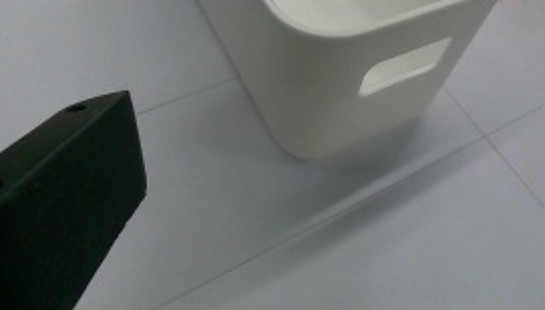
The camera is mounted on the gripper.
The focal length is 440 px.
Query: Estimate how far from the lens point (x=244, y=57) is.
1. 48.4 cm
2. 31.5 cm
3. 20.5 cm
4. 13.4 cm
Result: 3
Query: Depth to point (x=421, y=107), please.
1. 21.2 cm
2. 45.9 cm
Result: 1
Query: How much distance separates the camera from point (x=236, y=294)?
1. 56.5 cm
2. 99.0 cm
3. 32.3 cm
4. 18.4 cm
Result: 4
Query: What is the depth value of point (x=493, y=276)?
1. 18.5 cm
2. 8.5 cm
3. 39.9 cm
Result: 1
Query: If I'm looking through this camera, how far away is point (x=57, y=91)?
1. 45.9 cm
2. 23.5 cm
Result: 2
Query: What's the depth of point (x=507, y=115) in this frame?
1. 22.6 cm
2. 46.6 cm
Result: 1
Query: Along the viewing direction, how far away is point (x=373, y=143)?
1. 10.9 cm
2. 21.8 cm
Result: 2
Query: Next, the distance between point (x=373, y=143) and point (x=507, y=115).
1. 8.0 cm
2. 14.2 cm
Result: 1
